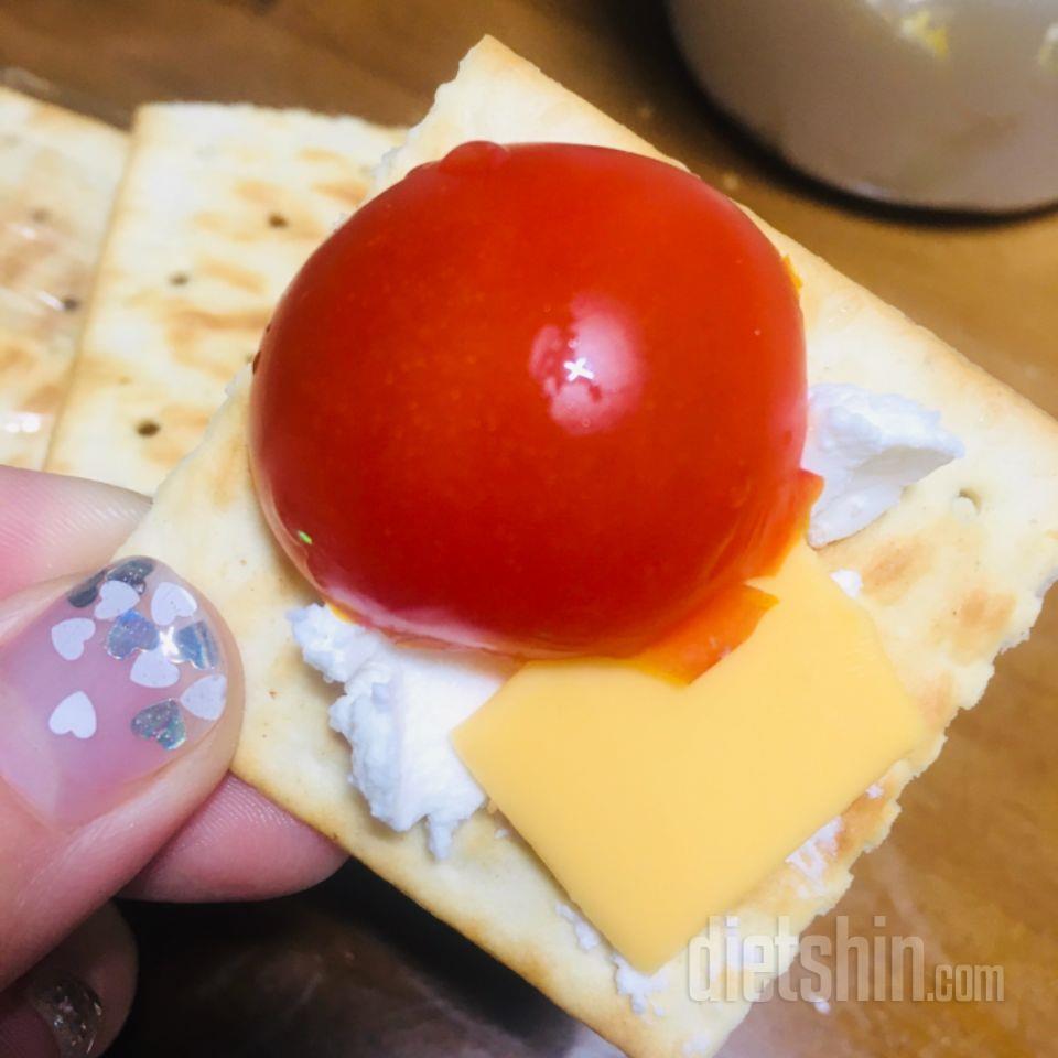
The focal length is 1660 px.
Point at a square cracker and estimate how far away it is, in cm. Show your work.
Position in the image: (200, 272)
Edges: (81, 474), (292, 110)
Size in the image = √((292 − 81)² + (474 − 110)²) = 421 px
True size ≈ 3.8 cm
Depth = focal length × true size / size in the image = 1660 × 3.8 / 421 = 15.0 cm
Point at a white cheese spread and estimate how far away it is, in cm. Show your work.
Position in the image: (401, 720)
Edges: (328, 607), (459, 823)
Size in the image = √((459 − 328)² + (823 − 607)²) = 253 px
True size ≈ 1.6 cm
Depth = focal length × true size / size in the image = 1660 × 1.6 / 253 = 10.5 cm
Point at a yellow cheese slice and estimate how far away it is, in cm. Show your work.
Position in the image: (692, 763)
Edges: (527, 839), (894, 670)
Size in the image = √((894 − 527)² + (839 − 670)²) = 404 px
True size ≈ 2.5 cm
Depth = focal length × true size / size in the image = 1660 × 2.5 / 404 = 10.3 cm
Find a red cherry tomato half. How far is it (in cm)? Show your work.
Position in the image: (533, 403)
Edges: (256, 470), (802, 337)
Size in the image = √((802 − 256)² + (470 − 337)²) = 562 px
True size ≈ 3.2 cm
Depth = focal length × true size / size in the image = 1660 × 3.2 / 562 = 9.5 cm
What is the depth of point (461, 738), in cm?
10.4
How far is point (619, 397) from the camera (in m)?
0.09
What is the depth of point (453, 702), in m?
0.10
